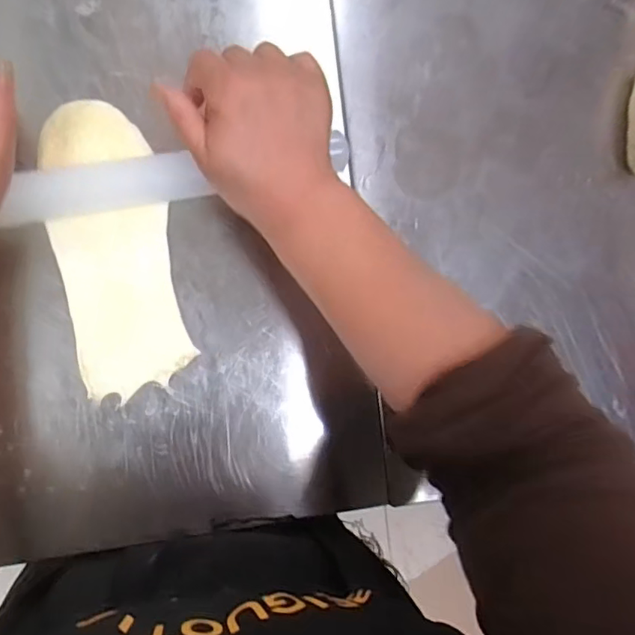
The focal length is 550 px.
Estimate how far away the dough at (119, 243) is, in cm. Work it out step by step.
Opposite edges: (74, 100), (142, 387)
Actual span ~ 19.9 cm
Apparent span = sqrt((142 - 74)**2 + (387 - 100)**2) = 295 px
Depth = focal length * actual span / apparent span = 550 * 19.9 / 295 = 37.1 cm
